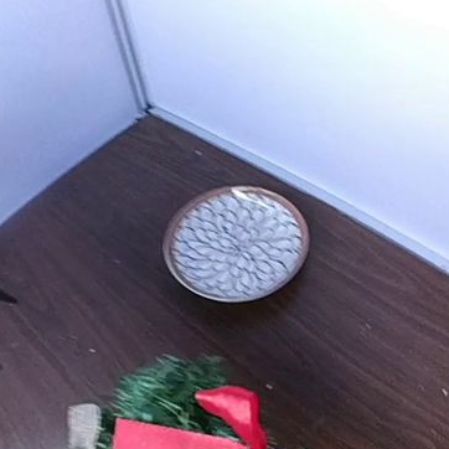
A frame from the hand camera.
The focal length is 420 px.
Give the depth of the round patterned disc relative to the camera. 63.4 cm
I'm curious how wide the round patterned disc is. 20.8 cm
